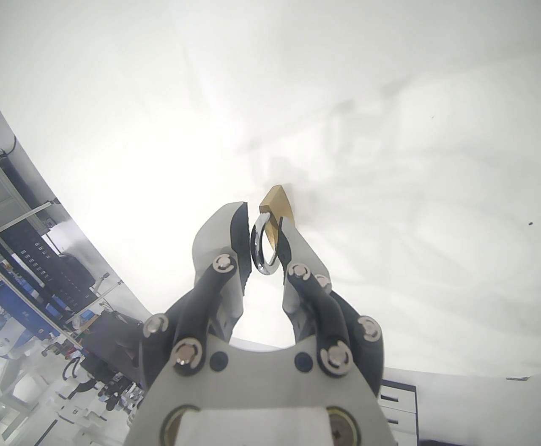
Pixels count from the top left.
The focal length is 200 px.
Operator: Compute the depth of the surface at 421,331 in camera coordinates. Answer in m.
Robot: 0.193 m
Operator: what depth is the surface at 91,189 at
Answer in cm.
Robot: 24.8 cm
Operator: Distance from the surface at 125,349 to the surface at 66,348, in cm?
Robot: 72.7 cm
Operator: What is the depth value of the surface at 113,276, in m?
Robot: 2.361 m
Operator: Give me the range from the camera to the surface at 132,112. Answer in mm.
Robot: 163 mm
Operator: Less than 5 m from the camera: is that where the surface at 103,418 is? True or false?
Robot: true
